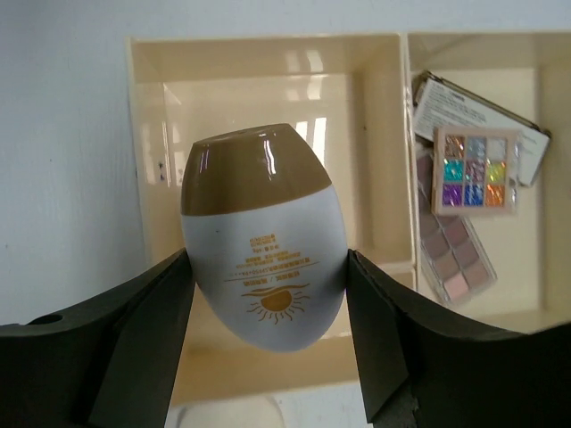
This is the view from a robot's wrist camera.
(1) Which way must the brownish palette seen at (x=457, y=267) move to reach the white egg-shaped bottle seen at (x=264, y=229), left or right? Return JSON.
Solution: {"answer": "left"}
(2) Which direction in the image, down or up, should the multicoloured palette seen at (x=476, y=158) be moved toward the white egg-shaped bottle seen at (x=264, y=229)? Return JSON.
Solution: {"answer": "down"}
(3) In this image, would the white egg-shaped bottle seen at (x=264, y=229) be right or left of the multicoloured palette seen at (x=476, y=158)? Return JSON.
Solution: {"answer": "left"}
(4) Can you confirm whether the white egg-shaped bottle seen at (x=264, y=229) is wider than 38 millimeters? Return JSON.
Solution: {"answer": true}
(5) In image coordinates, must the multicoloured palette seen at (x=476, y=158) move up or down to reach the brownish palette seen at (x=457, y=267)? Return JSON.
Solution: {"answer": "down"}
